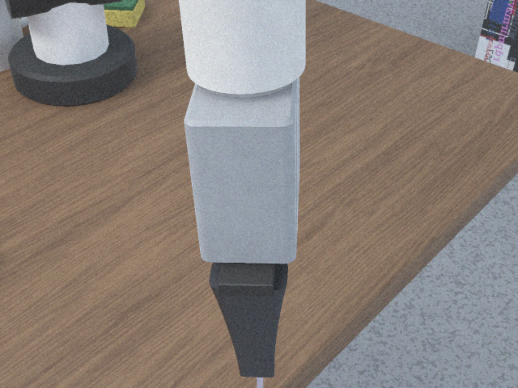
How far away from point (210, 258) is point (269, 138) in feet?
0.19

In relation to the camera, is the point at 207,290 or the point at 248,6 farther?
the point at 207,290

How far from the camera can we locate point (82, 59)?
0.69 meters

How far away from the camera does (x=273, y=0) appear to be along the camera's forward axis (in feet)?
0.67

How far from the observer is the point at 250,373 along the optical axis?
0.29m

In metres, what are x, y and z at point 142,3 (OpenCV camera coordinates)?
(-0.148, -0.242, 0.863)

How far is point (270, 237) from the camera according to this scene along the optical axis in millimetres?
240

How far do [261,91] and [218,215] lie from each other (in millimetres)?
46

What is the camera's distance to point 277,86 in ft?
0.73

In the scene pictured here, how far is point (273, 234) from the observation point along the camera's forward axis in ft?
0.78

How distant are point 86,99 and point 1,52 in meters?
0.13

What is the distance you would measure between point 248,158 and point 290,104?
22mm

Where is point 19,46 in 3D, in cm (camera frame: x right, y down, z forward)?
(-25.3, -15.7, 72.1)

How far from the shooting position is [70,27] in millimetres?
668

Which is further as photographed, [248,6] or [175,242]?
[175,242]

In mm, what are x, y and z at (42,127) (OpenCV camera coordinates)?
(-212, -65, 666)

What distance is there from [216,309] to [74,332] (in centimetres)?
10.0

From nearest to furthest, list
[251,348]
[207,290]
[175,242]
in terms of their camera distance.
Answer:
[251,348] → [207,290] → [175,242]

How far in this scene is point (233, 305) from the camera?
25.6 cm

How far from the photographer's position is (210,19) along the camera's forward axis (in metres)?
0.21

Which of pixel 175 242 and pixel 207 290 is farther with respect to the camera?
pixel 175 242

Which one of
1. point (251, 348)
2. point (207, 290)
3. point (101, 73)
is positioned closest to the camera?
point (251, 348)

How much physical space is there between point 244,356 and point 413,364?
1386 millimetres
